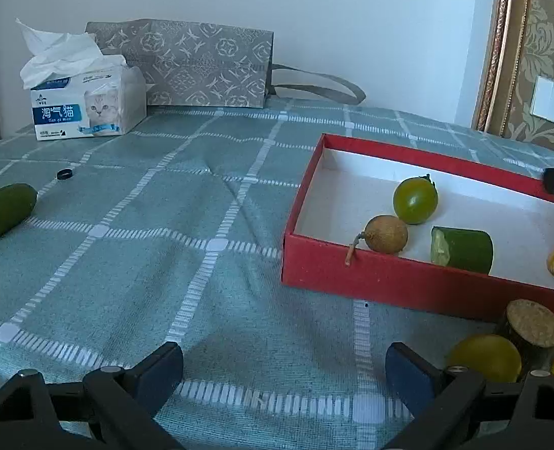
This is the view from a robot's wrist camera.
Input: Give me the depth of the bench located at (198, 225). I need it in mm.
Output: Roughly 257 millimetres from the viewpoint.
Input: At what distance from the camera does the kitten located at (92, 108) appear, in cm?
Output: Approximately 39.8 centimetres.
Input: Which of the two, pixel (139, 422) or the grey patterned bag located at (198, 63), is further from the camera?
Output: The grey patterned bag located at (198, 63) lies farther out.
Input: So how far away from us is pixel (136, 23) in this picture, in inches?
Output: It's about 19.1 inches away.
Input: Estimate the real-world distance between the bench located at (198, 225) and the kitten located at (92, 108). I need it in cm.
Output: Approximately 25.8 centimetres.
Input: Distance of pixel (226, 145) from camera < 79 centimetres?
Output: Yes.
